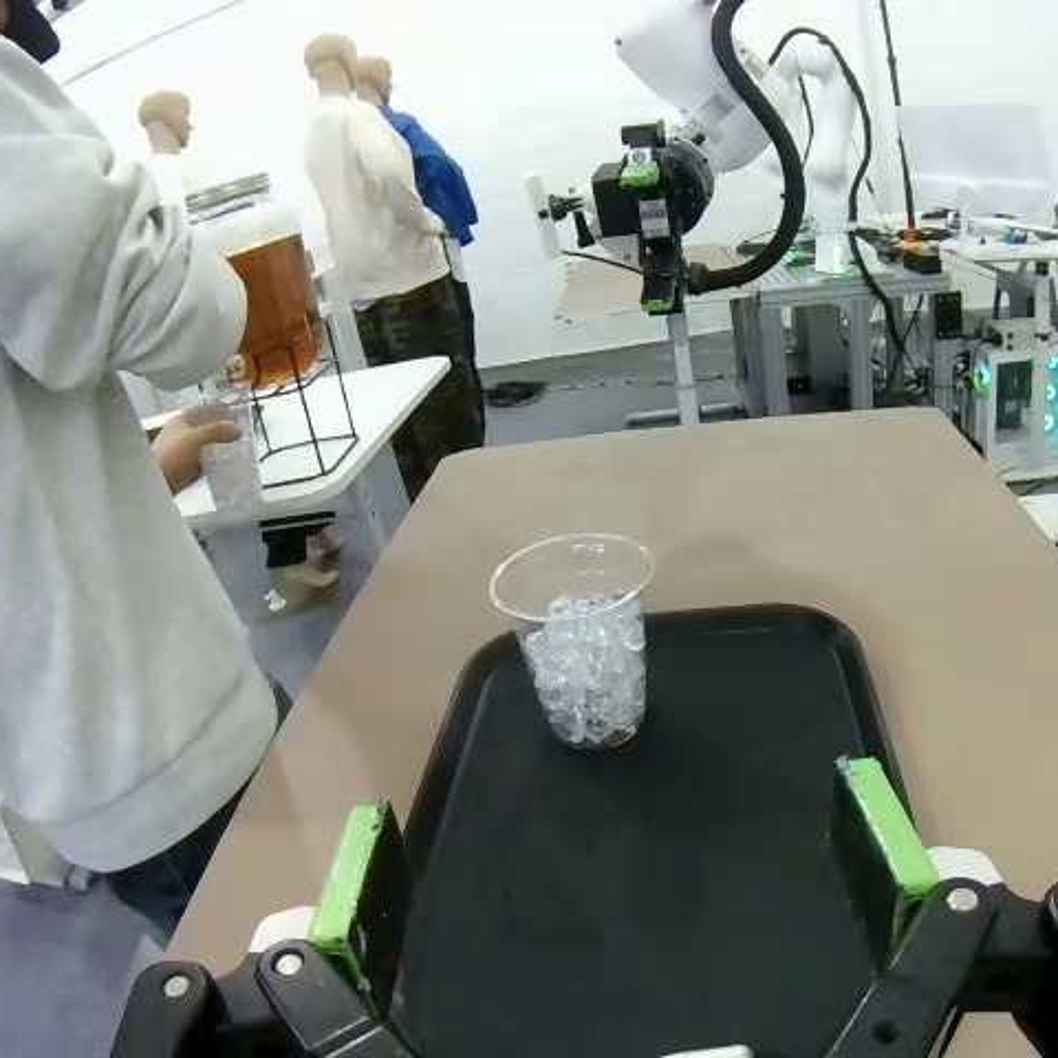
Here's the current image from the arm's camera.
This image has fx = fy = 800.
Does the jar need moving right or left to be centred horizontally in the frame?
1. left 2. right
=> 2
Can you tell me if the jar is right or left of the cup in this shot?
1. right 2. left
=> 2
The jar doesn't move. Which way, right or left, does the tray seen at x=627, y=902 need to travel in the image to reach it?
1. left 2. right
=> 1
